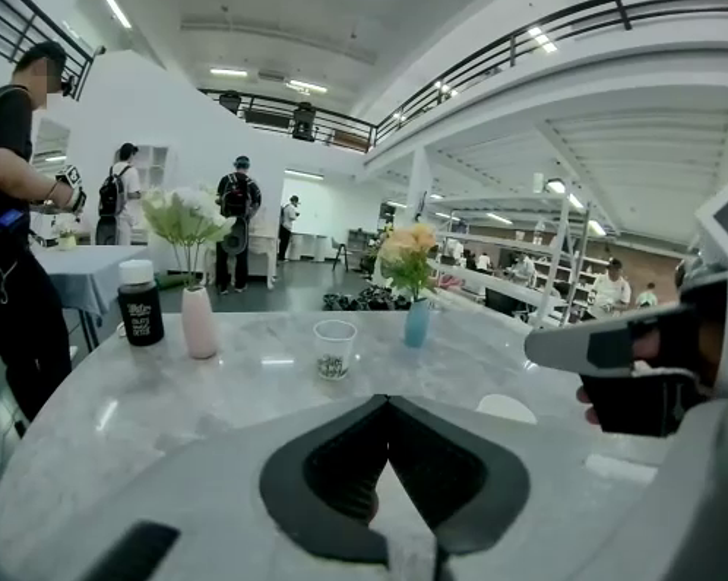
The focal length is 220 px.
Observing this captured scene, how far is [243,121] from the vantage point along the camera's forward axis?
8.814 ft

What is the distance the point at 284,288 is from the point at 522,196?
10.540 feet

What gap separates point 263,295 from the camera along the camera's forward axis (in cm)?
286.2

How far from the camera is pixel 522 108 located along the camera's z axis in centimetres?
133.1

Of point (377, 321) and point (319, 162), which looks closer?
point (377, 321)

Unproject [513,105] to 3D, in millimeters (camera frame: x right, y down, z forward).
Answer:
(1343, -1742, 1401)

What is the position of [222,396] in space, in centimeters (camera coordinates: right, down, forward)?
(-21.3, 15.7, 28.9)

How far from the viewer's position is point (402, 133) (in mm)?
3153

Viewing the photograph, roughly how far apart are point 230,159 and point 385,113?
3726 millimetres

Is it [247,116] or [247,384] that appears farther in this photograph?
[247,116]

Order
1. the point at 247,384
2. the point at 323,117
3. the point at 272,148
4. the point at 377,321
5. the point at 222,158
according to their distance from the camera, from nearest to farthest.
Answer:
the point at 247,384
the point at 377,321
the point at 222,158
the point at 272,148
the point at 323,117

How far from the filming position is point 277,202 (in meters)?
3.255

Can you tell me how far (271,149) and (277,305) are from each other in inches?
97.75

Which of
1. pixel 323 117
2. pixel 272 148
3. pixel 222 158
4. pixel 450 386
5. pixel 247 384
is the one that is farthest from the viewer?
pixel 323 117

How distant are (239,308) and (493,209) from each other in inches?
128.04

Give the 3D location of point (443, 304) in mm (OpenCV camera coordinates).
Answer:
(1015, 180, 2700)

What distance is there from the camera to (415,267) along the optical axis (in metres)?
0.481

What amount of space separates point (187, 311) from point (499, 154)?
4.007 metres

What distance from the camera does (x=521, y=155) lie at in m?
2.509

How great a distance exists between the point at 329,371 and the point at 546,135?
10.005ft

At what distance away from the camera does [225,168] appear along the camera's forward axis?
2.743 metres

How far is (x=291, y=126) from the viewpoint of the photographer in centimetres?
414.0

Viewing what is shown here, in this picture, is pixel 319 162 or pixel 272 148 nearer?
pixel 272 148
